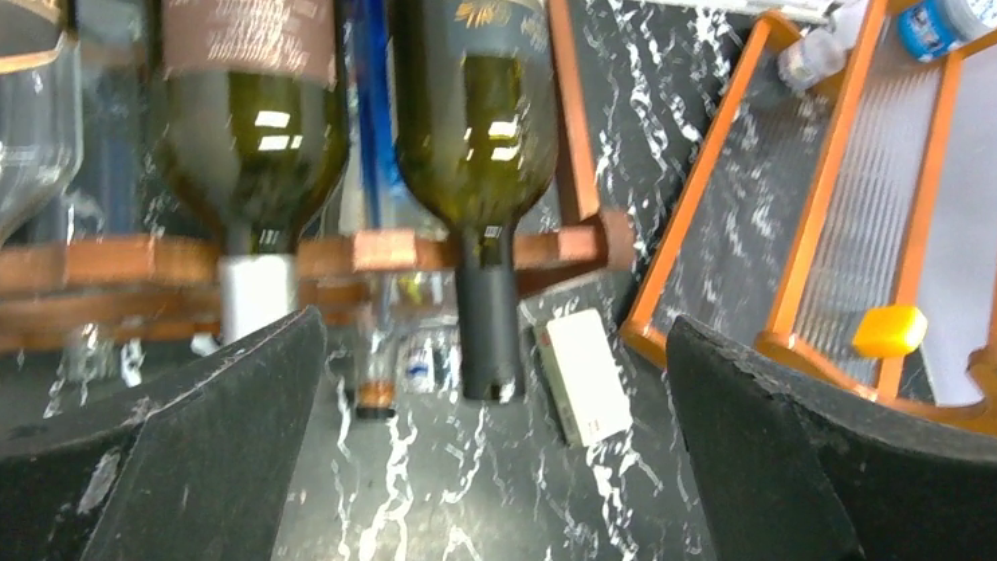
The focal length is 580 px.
Vertical direction of the rack at <128, 282> from the bottle at <475, 104> in the frame: down
Sideways direction for the rack at <128, 282> to reach alignment with the gripper, in image terms: right.
If the bottle at <475, 104> were picked up and set down at the rack at <128, 282>, it would have traveled across the image to the left.
